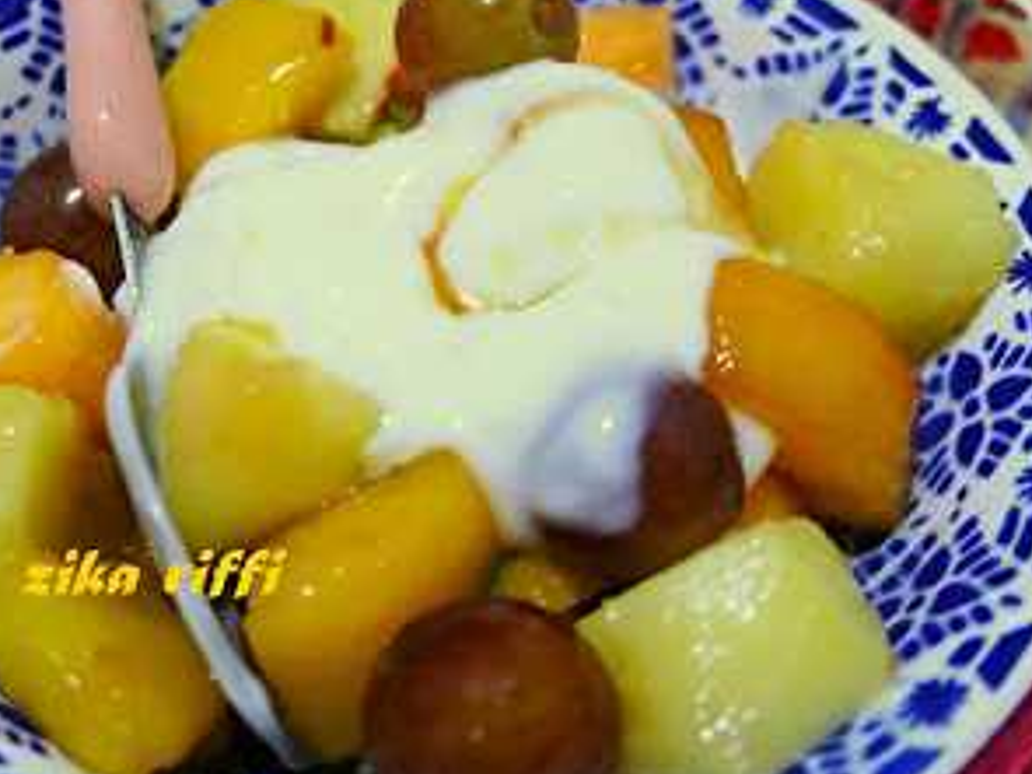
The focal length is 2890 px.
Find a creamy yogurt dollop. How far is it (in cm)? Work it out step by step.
Position in the image: (474, 281)
Opposite edges: (152, 246), (704, 309)
Span in pixels = √((704 - 152)² + (309 - 246)²) = 556 px
Physical span ≈ 6.3 cm
Distance from the camera = focal length × physical span / span in pixels = 2890 × 6.3 / 556 = 32.7 cm
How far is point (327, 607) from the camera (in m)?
0.305
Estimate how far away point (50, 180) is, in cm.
35.3
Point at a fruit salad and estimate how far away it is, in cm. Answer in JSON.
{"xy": [432, 408], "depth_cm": 31.5}
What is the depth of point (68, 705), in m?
0.305
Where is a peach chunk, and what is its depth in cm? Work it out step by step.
Position in the image: (365, 590)
Opposite edges: (281, 705), (463, 464)
Span in pixels = √((463 - 281)² + (705 - 464)²) = 302 px
Physical span ≈ 3.2 cm
Distance from the camera = focal length × physical span / span in pixels = 2890 × 3.2 / 302 = 30.6 cm
